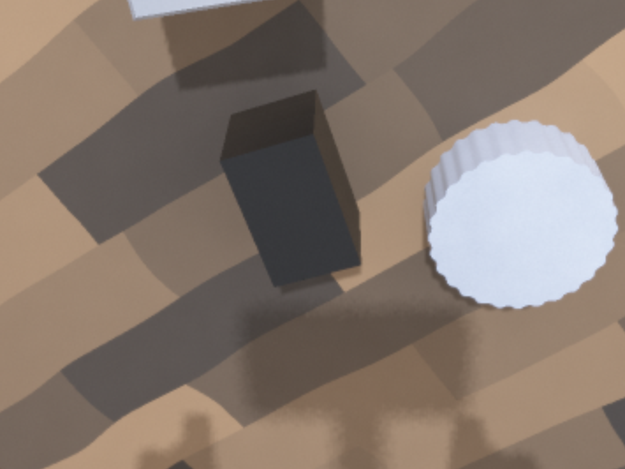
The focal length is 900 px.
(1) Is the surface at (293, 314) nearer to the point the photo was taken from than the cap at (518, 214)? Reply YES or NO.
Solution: NO
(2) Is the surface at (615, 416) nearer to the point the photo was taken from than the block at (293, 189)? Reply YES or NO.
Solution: NO
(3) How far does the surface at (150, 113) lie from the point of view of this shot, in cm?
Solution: 26.4cm
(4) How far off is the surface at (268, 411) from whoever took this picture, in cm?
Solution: 32.7cm
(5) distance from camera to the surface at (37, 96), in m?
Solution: 0.262m
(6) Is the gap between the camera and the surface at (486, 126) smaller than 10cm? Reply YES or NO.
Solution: NO
